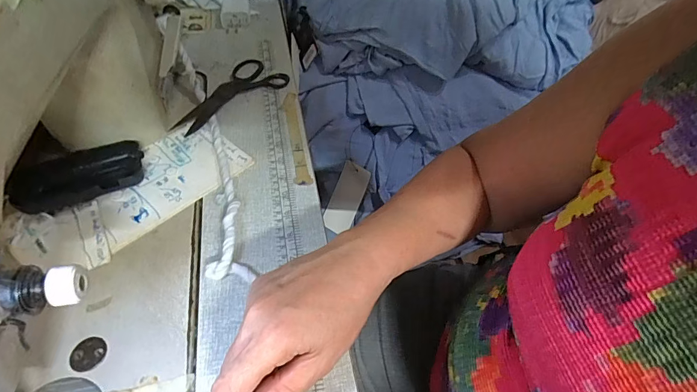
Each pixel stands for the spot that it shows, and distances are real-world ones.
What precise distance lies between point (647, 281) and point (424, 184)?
177 mm

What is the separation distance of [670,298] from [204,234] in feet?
1.106

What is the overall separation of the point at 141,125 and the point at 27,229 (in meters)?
0.139

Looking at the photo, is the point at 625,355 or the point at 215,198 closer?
the point at 625,355

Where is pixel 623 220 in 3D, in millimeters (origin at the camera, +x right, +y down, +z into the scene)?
(155, 14, 222)

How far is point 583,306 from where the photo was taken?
0.229m

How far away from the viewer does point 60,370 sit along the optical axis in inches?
11.14

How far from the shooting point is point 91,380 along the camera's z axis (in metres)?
0.280

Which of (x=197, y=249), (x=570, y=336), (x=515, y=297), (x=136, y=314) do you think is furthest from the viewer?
(x=197, y=249)

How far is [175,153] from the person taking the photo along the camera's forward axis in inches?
16.82

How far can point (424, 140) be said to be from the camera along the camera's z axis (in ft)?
1.925

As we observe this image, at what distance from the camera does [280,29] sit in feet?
2.058

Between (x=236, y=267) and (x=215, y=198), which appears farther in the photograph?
(x=215, y=198)

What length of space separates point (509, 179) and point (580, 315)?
0.433 ft

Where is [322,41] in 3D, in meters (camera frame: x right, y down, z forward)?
(-0.043, -0.254, 0.648)

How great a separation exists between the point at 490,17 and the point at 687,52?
1.178 ft

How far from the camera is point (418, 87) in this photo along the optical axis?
575 millimetres

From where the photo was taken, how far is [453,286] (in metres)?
0.508

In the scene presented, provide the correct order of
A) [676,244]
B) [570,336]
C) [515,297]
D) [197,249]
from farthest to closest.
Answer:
[197,249] > [515,297] > [570,336] > [676,244]

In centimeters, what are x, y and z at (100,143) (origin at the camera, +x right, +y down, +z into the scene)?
(-24.8, -5.3, 39.5)

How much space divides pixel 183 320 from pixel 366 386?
0.879 feet

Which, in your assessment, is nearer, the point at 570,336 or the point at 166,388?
the point at 570,336

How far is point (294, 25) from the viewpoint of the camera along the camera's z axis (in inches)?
29.96
